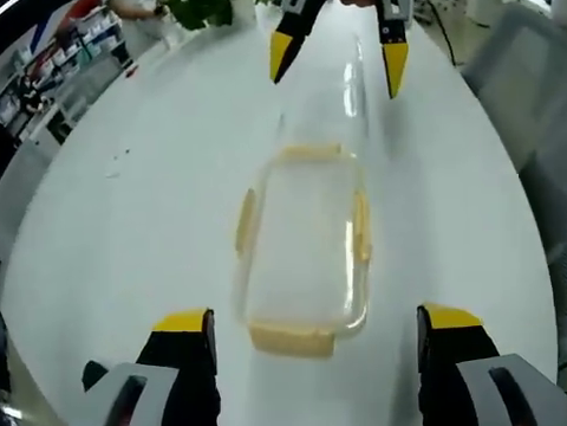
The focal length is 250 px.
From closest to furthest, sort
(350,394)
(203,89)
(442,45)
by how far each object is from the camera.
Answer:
(350,394), (203,89), (442,45)

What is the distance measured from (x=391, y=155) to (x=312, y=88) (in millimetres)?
178

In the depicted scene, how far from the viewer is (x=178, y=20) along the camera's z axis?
0.524 meters

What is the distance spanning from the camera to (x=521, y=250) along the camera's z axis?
0.494ft

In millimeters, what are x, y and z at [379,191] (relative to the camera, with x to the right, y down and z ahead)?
(91, -20, 225)

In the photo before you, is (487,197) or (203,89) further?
(203,89)

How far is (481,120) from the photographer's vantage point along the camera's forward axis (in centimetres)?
23.6

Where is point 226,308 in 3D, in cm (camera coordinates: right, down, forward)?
(-5.2, 8.3, 20.5)

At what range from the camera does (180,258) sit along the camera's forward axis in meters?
0.244

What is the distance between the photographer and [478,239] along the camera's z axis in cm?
17.2

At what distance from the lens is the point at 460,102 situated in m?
0.260

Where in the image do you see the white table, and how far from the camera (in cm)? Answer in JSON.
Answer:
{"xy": [110, 252], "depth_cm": 27.7}

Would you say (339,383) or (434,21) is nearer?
(339,383)

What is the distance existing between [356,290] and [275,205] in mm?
111

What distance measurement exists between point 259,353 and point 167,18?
42.24 inches

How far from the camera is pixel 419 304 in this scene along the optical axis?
16.4cm

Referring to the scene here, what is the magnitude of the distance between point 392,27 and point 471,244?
20.0cm

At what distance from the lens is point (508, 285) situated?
142mm

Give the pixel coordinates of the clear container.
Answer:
(301, 255)
